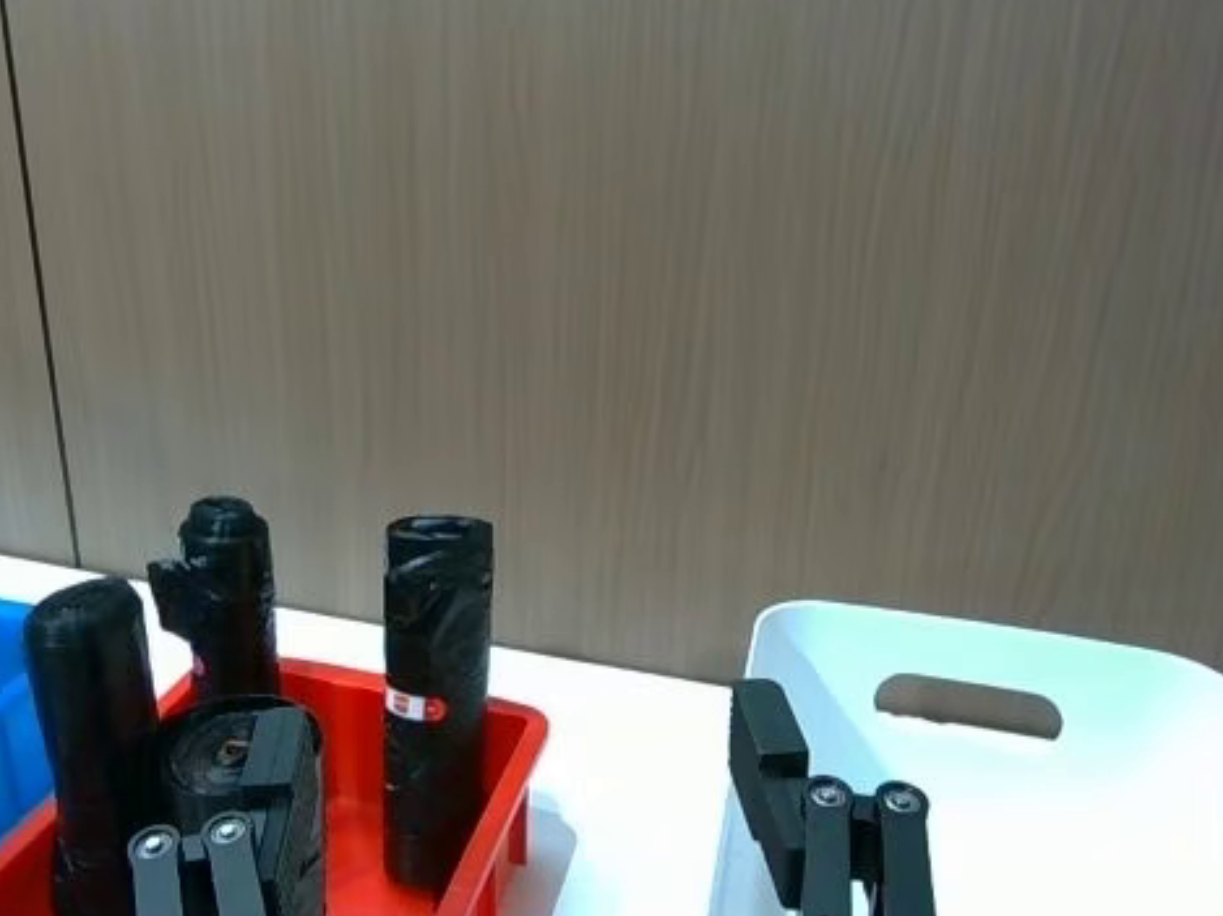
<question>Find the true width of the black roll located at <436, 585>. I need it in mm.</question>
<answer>41 millimetres.</answer>
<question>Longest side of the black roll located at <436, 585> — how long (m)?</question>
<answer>0.162 metres.</answer>
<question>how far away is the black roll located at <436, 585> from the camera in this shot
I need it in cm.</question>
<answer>41.6 centimetres.</answer>
